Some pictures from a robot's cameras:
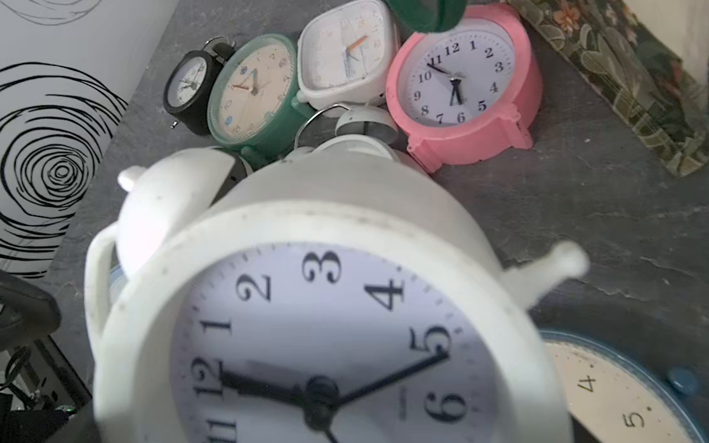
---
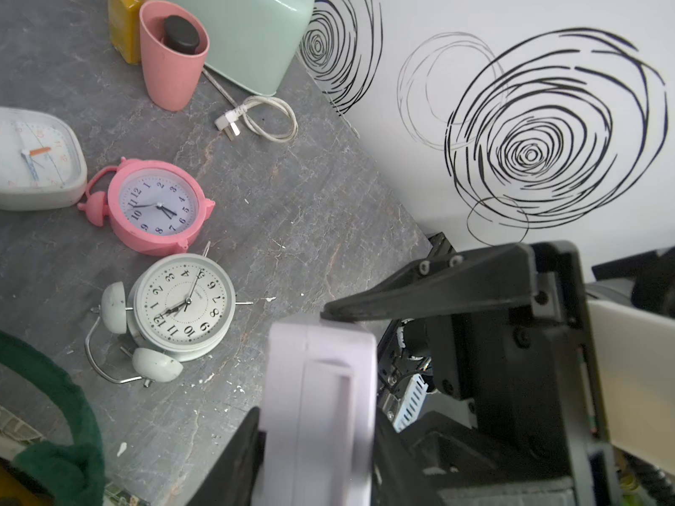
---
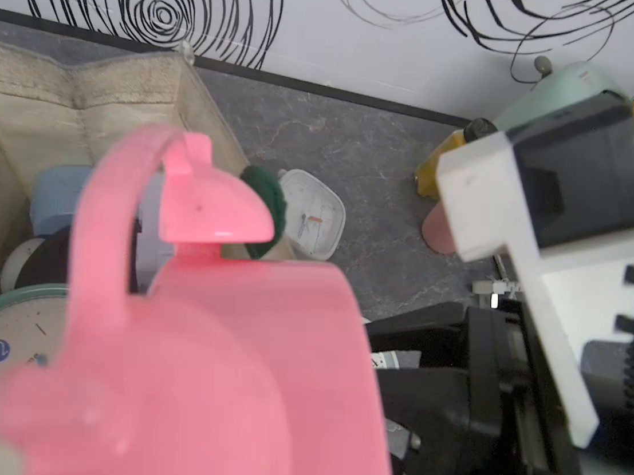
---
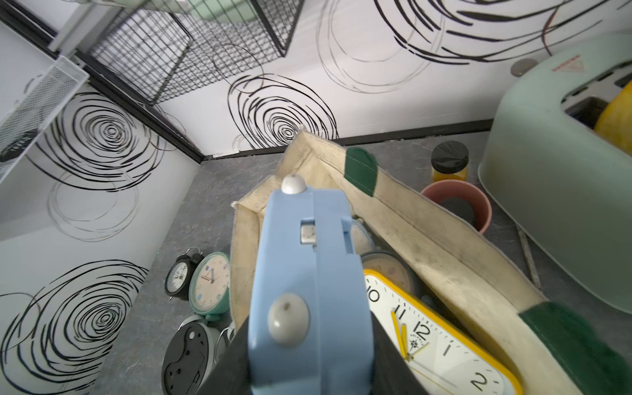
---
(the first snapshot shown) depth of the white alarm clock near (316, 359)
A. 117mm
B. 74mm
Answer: B.
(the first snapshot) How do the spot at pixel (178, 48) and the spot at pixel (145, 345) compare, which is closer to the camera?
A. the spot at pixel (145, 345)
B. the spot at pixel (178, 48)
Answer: A.
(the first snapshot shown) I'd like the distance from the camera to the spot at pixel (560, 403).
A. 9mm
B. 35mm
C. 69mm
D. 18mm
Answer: C.
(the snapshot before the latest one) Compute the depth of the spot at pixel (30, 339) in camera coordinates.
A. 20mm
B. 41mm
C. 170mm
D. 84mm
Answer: C.
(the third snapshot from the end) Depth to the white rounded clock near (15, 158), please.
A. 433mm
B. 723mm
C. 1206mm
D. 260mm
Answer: D.
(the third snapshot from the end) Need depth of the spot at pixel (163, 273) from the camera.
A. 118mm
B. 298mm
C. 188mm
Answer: B.
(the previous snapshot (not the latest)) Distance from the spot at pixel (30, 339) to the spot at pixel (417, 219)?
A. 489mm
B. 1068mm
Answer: A.
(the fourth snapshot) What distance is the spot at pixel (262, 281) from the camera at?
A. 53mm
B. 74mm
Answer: B.
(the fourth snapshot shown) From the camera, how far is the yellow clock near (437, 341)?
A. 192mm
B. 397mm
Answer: A.
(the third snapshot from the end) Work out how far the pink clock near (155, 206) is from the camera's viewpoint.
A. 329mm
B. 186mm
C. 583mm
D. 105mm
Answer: A.
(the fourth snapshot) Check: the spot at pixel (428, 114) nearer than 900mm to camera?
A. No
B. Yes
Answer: B.
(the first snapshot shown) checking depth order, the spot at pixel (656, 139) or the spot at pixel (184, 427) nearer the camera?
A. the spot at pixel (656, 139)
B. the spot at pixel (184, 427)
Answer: B.
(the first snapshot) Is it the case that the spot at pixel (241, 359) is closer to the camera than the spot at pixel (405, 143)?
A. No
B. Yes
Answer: B.
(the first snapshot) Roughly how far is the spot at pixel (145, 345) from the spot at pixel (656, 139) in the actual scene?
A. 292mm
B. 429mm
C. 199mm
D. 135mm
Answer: A.
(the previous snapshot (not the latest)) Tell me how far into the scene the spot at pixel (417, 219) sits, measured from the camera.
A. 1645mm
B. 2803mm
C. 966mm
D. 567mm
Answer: D.
